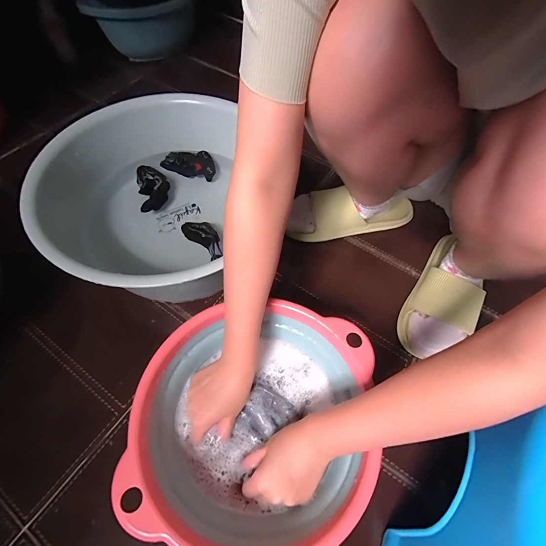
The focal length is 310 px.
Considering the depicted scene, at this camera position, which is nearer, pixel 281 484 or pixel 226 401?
pixel 281 484

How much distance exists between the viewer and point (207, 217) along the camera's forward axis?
571 mm

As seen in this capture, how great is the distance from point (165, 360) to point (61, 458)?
0.480 m

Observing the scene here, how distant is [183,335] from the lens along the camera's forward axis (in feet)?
1.247

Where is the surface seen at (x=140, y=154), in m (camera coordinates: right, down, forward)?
(-0.254, -0.227, 0.589)

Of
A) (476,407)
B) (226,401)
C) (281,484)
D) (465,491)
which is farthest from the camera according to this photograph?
(226,401)

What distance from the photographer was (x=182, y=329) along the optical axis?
38.1 centimetres

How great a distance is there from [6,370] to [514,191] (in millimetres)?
754

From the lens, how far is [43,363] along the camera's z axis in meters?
0.589

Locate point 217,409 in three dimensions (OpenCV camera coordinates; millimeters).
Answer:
(-67, 165, 371)

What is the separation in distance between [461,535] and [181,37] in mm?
1151

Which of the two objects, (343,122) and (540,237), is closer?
(540,237)

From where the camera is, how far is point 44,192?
447mm

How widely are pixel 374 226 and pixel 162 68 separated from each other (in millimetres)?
755

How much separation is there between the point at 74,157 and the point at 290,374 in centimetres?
49.1

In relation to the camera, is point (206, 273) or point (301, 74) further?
point (206, 273)

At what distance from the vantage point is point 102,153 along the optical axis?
1.779ft

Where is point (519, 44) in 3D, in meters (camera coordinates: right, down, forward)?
(0.133, -0.123, 0.165)

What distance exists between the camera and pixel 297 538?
300 mm

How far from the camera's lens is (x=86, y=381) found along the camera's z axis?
17.22 inches

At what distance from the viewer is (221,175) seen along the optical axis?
0.610m

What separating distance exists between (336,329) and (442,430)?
6.14 inches

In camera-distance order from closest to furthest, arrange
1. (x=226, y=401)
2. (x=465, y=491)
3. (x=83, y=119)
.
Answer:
(x=465, y=491)
(x=226, y=401)
(x=83, y=119)
